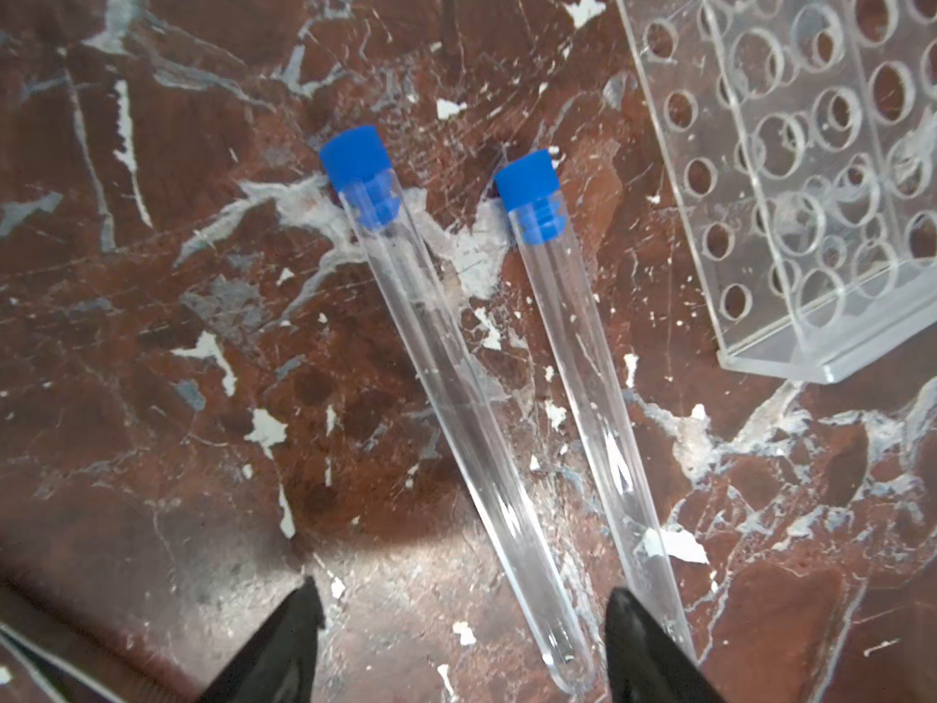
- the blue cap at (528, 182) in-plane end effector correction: 0.020 m right, 0.070 m up
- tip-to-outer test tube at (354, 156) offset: 0.023 m left, 0.077 m up, 0.056 m forward
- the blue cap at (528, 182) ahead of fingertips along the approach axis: 0.064 m
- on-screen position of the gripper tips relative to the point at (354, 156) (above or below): below
